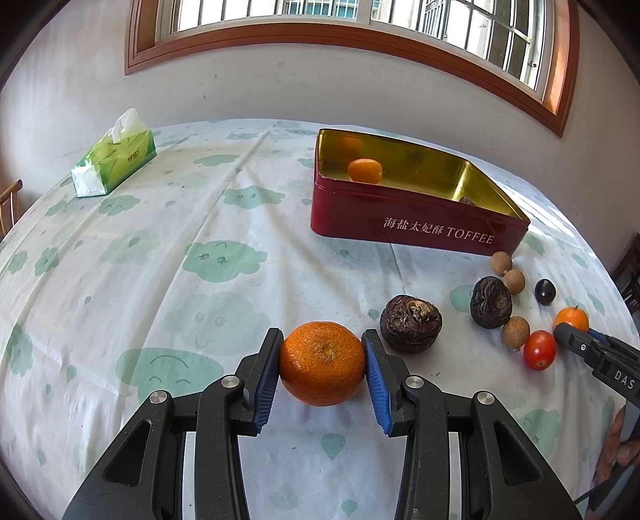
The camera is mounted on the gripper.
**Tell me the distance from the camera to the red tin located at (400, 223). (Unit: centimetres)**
19.4cm

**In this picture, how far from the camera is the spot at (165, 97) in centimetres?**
51.4cm

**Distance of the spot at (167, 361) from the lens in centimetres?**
11.4cm

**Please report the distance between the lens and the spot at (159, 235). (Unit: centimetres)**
18.5cm

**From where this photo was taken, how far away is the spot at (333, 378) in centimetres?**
9.4cm

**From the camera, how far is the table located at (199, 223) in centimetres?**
20.1cm

